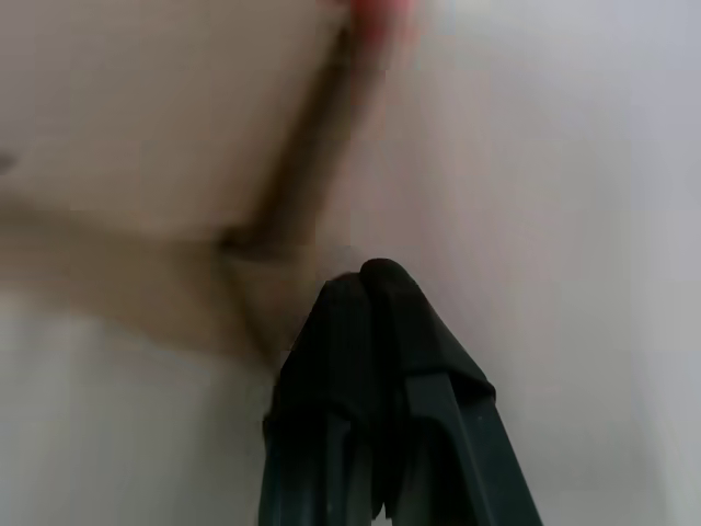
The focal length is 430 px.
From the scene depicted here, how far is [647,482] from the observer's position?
0.288ft

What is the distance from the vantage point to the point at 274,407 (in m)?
0.063

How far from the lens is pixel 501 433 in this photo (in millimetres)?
60

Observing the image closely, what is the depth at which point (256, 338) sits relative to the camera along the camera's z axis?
3.04 inches
